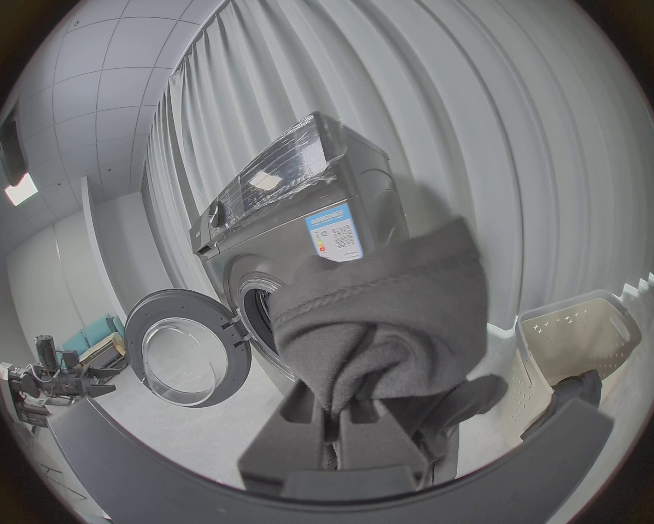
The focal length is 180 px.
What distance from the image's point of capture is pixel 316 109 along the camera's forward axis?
2.019 ft

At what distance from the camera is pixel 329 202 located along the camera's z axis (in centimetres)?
21.6

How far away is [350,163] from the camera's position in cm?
21.7

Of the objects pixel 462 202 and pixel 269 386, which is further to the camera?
pixel 269 386

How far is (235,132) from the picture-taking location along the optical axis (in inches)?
33.31

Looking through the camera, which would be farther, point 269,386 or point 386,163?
point 269,386

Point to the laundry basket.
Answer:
[528,389]

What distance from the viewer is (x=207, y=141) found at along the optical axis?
3.181 feet

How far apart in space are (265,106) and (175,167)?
1.047 m

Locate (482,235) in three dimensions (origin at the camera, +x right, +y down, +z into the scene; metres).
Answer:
(0.614, -0.099, 0.560)

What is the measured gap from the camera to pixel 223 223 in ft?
1.136

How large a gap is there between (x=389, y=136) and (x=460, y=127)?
273 mm

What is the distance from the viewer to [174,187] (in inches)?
47.02

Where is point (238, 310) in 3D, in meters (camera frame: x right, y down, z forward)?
(-0.288, 0.163, 0.530)

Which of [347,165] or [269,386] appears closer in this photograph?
[347,165]

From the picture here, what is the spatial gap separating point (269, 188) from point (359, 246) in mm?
157

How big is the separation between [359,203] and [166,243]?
254.2 centimetres

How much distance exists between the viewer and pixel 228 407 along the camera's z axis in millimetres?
694
